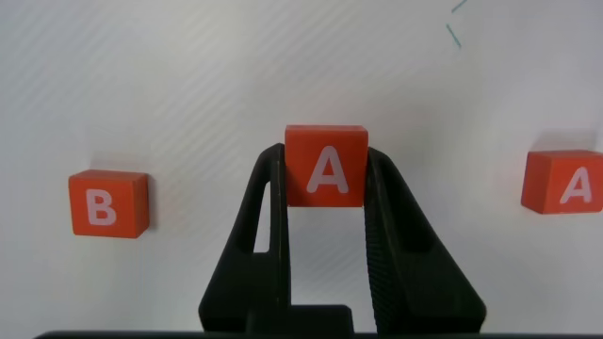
Input: how much further is the tabletop at [188, 85] than the block at [326, 165] from the cam
Use centimeters. Number only.
Output: 3.2
Input: Depth reading at the spot at pixel [447, 55]? Use centimeters. Number only.
Output: 14.3
Input: Could you estimate how far the spot at pixel [511, 258] is from the camera? Use centimeters. Number only.
Output: 16.9
Input: Tell me how far into the scene the spot at pixel [535, 130] sits, measured from the camera. Use centimeters. Number only.
Output: 15.3
Input: Is distance camera to the spot at pixel [161, 285] smaller than 9 centimetres?
Output: No.
Input: Of the spot at pixel [303, 189] and the spot at pixel [454, 92], is the latter farther from the camera?
Output: Yes.
Input: What distance separates the spot at pixel [264, 104] from the camera? Use centimeters. Number only.
Output: 14.6
